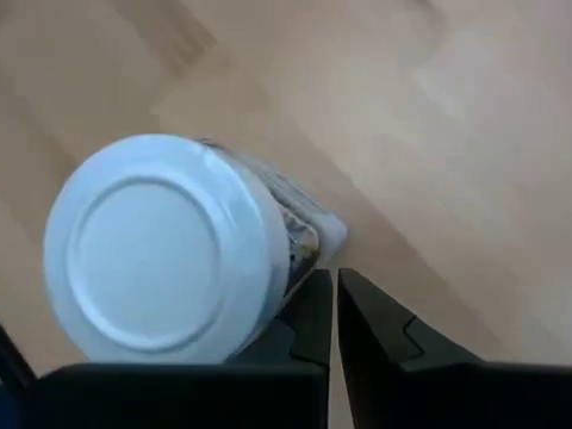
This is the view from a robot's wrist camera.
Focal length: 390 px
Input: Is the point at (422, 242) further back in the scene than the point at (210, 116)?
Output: no
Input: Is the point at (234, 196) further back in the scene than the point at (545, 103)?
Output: no
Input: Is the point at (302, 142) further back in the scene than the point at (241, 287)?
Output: yes
